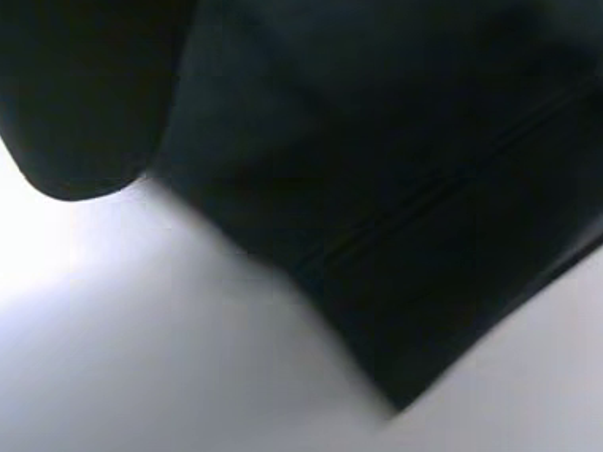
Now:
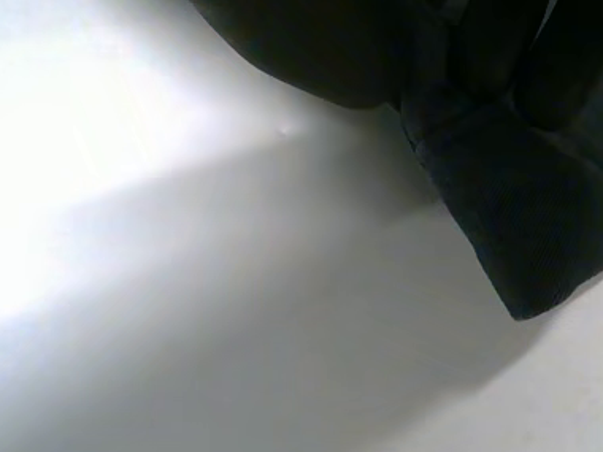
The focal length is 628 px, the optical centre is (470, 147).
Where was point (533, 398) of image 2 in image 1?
[591, 268]
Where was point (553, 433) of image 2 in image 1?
[601, 294]
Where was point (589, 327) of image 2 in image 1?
out of view
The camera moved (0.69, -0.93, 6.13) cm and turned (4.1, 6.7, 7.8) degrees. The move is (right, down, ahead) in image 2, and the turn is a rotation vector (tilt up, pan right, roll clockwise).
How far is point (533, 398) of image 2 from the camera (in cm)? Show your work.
In image 1: (591, 268)
Lens distortion: small
Without the rotation = (591, 268) rotated by (-4.1, -6.7, -7.8) degrees = (536, 300)
Disparity in y = 300 - 398 = -98 px
Pixels from centre = 300 - 147 = 153 px
Depth = (focal length * move down - pixels from centre * move ahead) / disparity = (628 * (-0.93) - 153 * 6.13) / (-98) = (-584.04 - 937.89) / (-98) = -1521.93 / (-98) = 15.5 cm
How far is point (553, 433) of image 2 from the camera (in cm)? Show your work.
In image 1: (601, 294)
Lens distortion: small
Without the rotation = (601, 294) rotated by (-4.1, -6.7, -7.8) degrees = (549, 325)
Disparity in y = 325 - 433 = -108 px
Pixels from centre = 325 - 147 = 178 px
Depth = (focal length * move down - pixels from centre * move ahead) / disparity = (628 * (-0.93) - 178 * 6.13) / (-108) = (-584.04 - 1091.14) / (-108) = -1675.18 / (-108) = 15.5 cm
